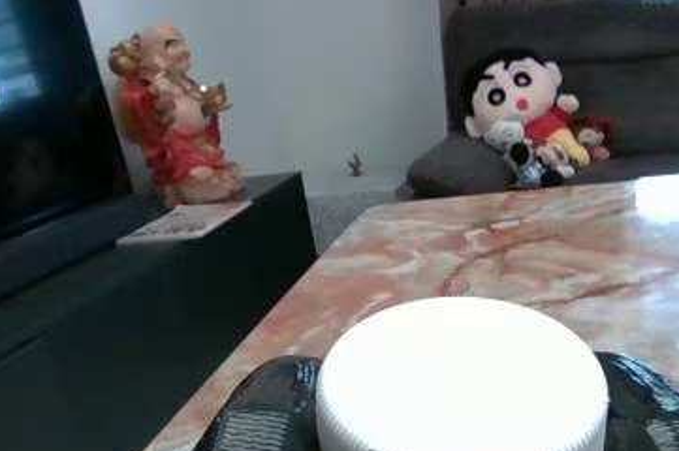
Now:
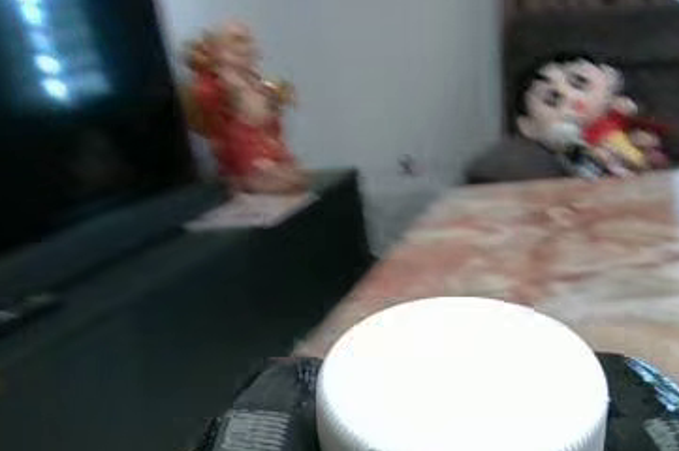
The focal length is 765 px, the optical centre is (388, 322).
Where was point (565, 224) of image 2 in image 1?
[481, 250]
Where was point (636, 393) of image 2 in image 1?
on the gripper
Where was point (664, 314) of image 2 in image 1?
hidden
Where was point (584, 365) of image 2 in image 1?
on the gripper
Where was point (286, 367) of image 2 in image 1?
on the gripper
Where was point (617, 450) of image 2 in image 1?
on the gripper
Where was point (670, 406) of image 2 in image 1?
on the gripper
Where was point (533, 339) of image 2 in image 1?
on the gripper
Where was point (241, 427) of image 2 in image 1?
on the gripper
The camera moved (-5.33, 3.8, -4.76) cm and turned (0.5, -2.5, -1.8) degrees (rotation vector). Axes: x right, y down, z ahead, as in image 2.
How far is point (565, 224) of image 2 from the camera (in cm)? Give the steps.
Match in image 1: (481, 250)
Lens distortion: small
With the camera's turn undone = (481, 250) rotated by (-0.5, 2.5, 1.8) degrees = (517, 260)
Shift in x = 517 - 565 = -48 px
Pixels from centre = 517 - 388 = 129 px
Depth = (focal length × move right - pixels from centre × move ahead) / shift = (765 × (-5.33) - 129 × (-4.76)) / (-48) = (-4077.45 - (-614.04)) / (-48) = -3463.41 / (-48) = 72.2 cm
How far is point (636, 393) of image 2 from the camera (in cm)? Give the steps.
Match in image 1: it moves with the camera, so can't triangulate
Depth by eye ≈ 8.0 cm
